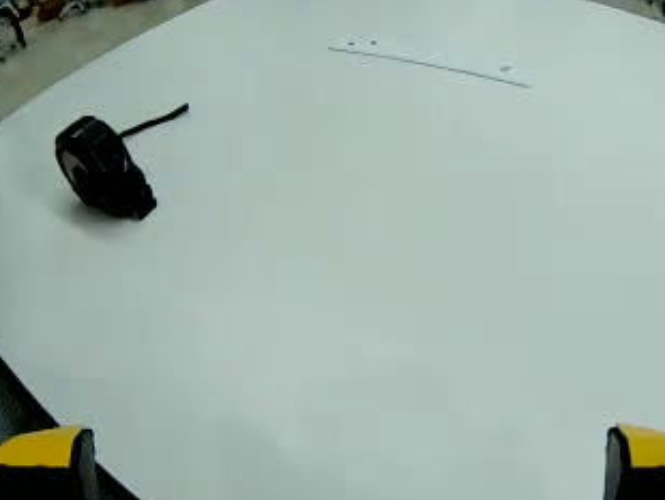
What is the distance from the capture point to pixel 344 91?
528 mm

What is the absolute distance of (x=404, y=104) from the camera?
19.59 inches

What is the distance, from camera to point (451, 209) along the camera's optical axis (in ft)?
1.215

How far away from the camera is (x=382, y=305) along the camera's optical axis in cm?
30.9

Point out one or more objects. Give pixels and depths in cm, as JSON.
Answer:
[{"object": "tape measure", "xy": [104, 166], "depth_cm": 35.6}]

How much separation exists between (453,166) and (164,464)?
0.345m

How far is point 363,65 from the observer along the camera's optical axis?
57.6cm

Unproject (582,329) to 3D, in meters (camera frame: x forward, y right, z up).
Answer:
(0.279, 0.172, -0.058)

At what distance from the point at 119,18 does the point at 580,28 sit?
4.136m

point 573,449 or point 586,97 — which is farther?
point 586,97

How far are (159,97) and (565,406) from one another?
580 millimetres

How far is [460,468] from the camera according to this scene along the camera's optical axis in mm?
226

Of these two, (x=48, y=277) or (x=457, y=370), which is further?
(x=48, y=277)

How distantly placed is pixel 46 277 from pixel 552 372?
0.406 metres

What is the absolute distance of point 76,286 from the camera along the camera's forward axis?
0.337 metres

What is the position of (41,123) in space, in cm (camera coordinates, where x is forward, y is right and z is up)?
(55.9, -43.7, 18.0)

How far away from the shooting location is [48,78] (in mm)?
2659

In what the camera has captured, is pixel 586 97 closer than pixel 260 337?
No
